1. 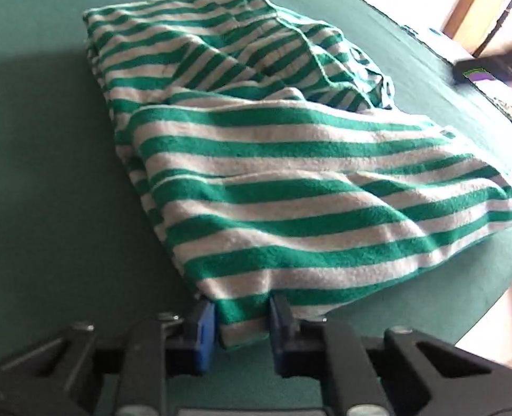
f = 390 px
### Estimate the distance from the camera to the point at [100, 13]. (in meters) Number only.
0.256

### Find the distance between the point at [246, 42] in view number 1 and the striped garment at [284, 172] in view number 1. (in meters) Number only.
0.132

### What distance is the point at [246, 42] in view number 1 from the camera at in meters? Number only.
0.256

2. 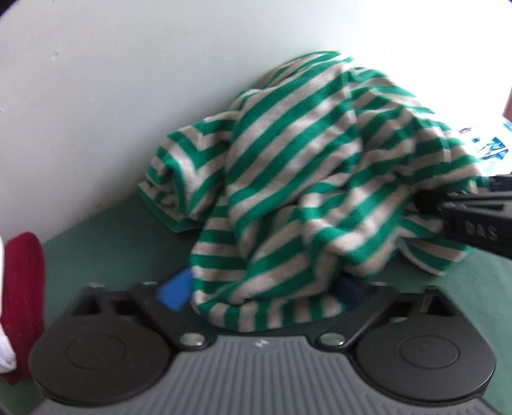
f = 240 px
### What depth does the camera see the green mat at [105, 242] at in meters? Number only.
0.195

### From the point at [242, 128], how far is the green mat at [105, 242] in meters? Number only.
0.172

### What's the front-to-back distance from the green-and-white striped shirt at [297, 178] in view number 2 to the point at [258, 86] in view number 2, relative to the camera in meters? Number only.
0.068

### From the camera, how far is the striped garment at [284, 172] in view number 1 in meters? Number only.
0.170

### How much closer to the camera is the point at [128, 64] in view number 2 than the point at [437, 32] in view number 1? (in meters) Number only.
1.058

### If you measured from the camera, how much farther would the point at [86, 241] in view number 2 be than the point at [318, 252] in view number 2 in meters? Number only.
0.074

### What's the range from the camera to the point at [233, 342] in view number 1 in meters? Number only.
0.134

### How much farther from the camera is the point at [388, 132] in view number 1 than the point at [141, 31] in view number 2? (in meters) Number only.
0.091

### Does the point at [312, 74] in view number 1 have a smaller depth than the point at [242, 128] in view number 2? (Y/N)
N

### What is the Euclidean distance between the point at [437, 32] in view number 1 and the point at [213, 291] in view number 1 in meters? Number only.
1.422

